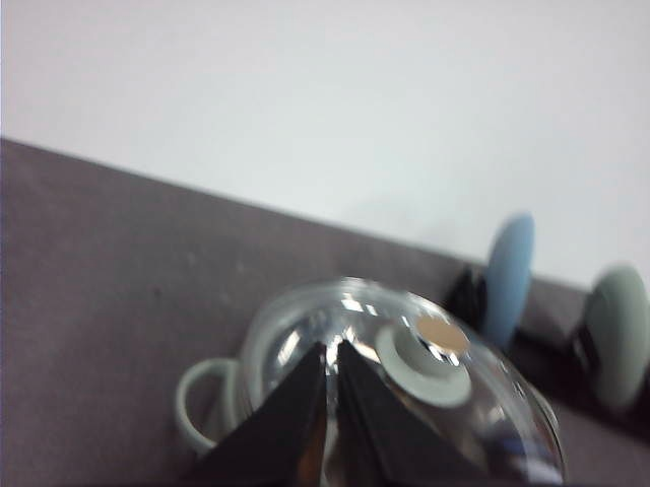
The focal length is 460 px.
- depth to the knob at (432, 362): 295 millimeters
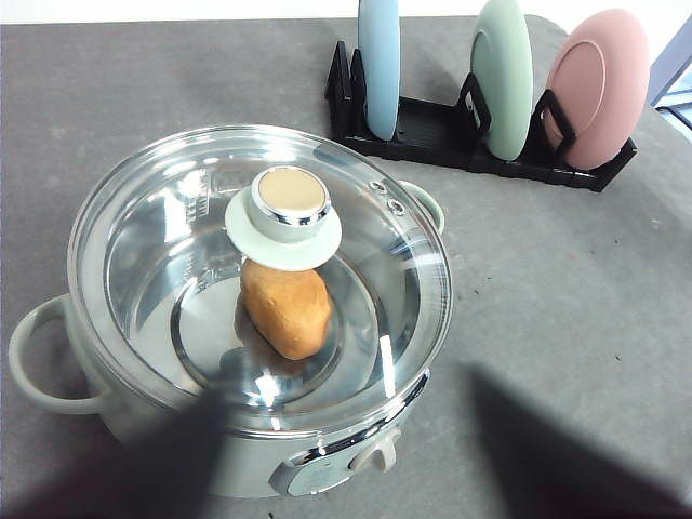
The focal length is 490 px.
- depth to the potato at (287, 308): 344 millimeters
